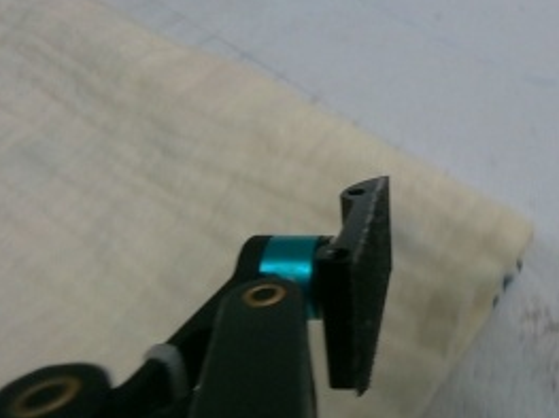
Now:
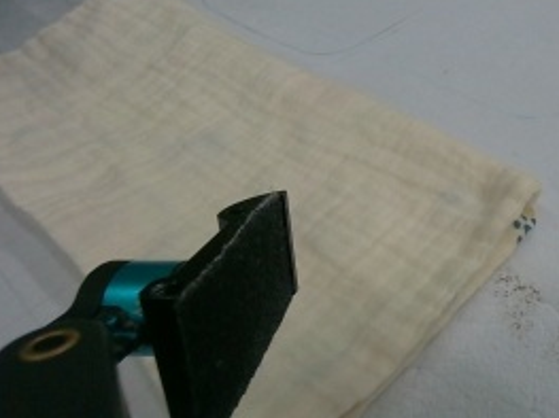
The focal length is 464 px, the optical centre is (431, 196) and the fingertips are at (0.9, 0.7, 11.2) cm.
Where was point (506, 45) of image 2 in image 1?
out of view
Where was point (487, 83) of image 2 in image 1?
[492, 34]
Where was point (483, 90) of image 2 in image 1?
[488, 43]
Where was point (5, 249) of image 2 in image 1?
out of view
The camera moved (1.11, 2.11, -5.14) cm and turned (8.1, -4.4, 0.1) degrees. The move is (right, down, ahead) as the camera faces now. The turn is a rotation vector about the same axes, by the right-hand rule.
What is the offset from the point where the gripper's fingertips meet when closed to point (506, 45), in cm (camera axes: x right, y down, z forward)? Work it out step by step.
Match in image 1: out of view, so can't triangulate
Depth ~ 28.6 cm
Right of the camera = (x - centre x) * depth / focal length = (506 - 431) * 28.6 / 464 = 4.6 cm
Down from the camera = (y - centre y) * depth / focal length = (45 - 196) * 28.6 / 464 = -9.3 cm
Offset = (right, down, depth) - fingertips = (4.6, -9.3, 28.6) - (0.9, 0.7, 11.2) = (3.7, -10.0, 17.4) cm
Between the fingers? no
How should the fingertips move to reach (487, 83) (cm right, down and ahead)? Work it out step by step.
Match in image 1: (492, 34)
Lens distortion: small
Without the rotation = (492, 34) rotated by (-8.1, 4.4, -0.1) degrees = (525, 103)
Parallax in x = 525 - 487 = 38 px
Pixels from centre = 525 - 431 = 94 px
Depth = (focal length * move right - pixels from centre * move ahead) / parallax = (464 * 1.11 - 94 * (-5.14)) / 38 = (515.04 - (-483.16)) / 38 = 998.2 / 38 = 26.3 cm
Right of the camera = (x - centre x) * depth / focal length = (487 - 431) * 26.3 / 464 = 3.2 cm
Down from the camera = (y - centre y) * depth / focal length = (83 - 196) * 26.3 / 464 = -6.4 cm
Offset = (right, down, depth) - fingertips = (3.2, -6.4, 26.3) - (0.9, 0.7, 11.2) = (2.3, -7.1, 15.1) cm
Between the fingers? no
